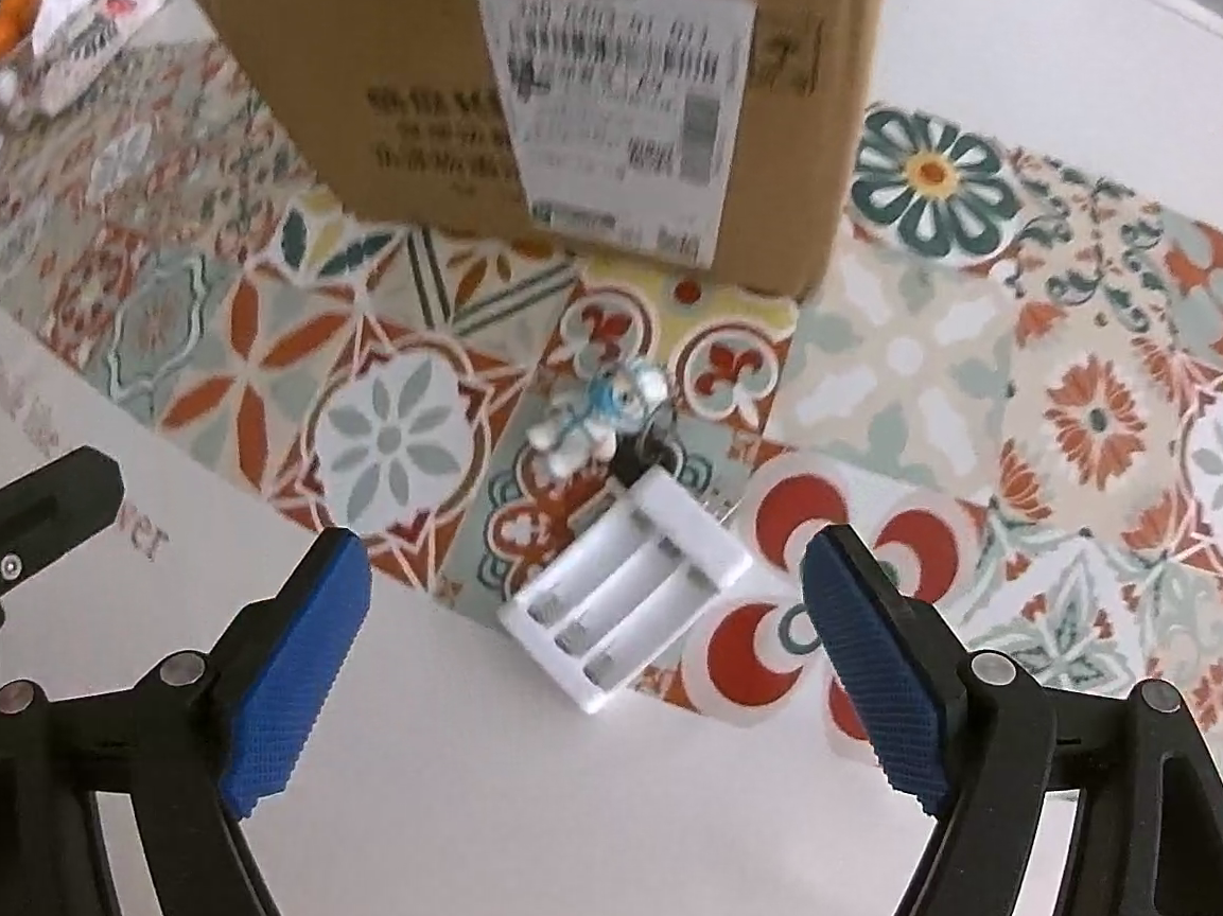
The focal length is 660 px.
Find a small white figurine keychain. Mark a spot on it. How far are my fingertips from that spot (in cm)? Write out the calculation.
Where the fingertips would meet: pixel (591, 542), depth ≈ 12.9 cm
Small white figurine keychain: pixel (619, 400), depth ≈ 22.4 cm
Ahead = object depth - fingertip depth = 22.4 - 12.9 = 9.5 cm
Right of the fingertips ≈ 1.0 cm
Down from the fingertips ≈ -2.4 cm
Straight-line distance = sqrt(ahead^2 + right^2 + down^2) = sqrt(9.5^2 + 1.0^2 + (-2.4)^2) = 9.8 cm
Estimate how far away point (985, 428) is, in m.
0.217
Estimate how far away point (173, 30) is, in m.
0.503
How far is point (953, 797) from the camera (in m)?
0.055
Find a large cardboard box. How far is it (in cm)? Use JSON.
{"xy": [349, 7], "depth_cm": 17.5}
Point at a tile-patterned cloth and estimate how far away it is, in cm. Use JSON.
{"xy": [1067, 404], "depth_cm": 21.3}
